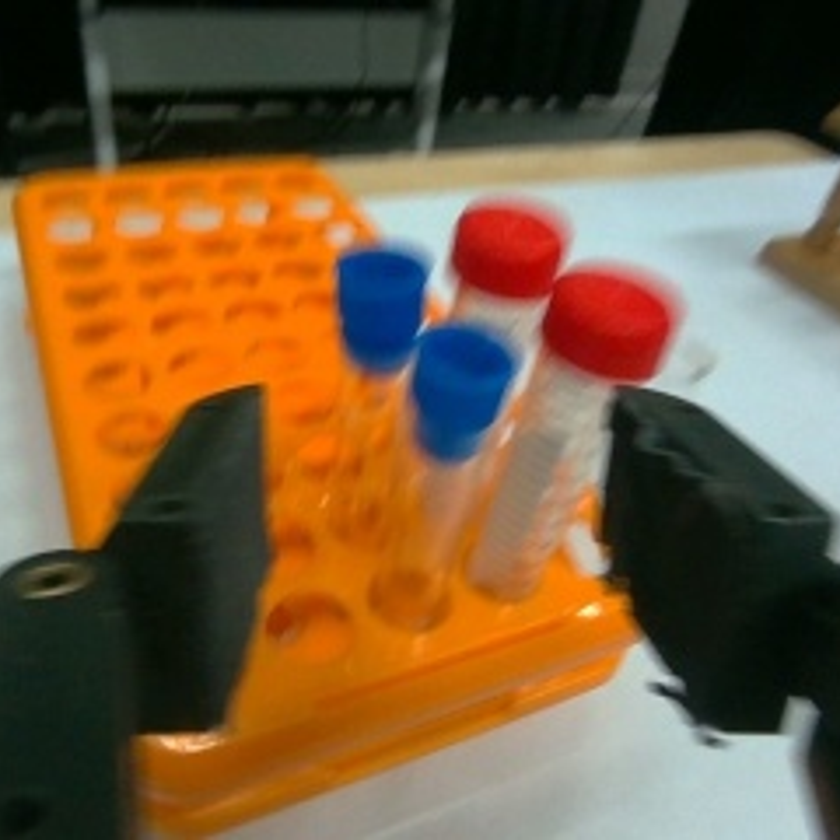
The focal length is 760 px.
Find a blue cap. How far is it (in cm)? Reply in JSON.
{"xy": [467, 362], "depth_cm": 12.9}
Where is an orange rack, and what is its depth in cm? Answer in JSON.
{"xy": [180, 253], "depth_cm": 26.1}
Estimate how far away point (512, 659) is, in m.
0.157
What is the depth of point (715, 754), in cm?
19.5
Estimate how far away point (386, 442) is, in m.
0.152
